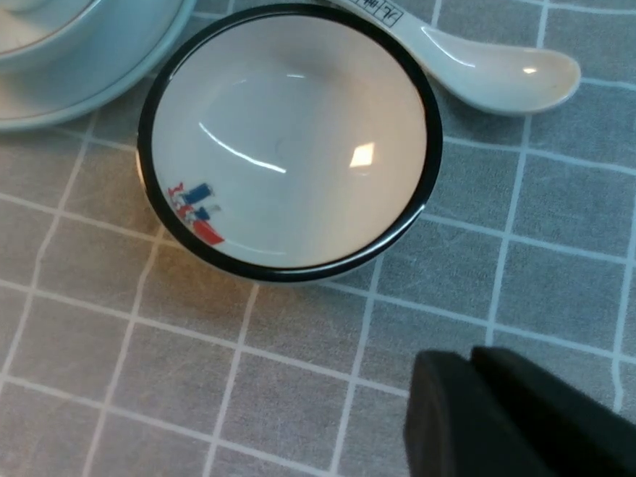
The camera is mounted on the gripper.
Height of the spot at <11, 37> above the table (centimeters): 4.0
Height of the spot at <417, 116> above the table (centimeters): 4.9
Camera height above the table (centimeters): 28.1
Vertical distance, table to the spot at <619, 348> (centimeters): 0.0
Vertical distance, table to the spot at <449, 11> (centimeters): 0.0
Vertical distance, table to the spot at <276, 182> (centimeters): 2.1
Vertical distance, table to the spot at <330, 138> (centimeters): 2.4
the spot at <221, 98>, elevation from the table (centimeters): 3.1
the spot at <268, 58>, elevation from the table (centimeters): 3.5
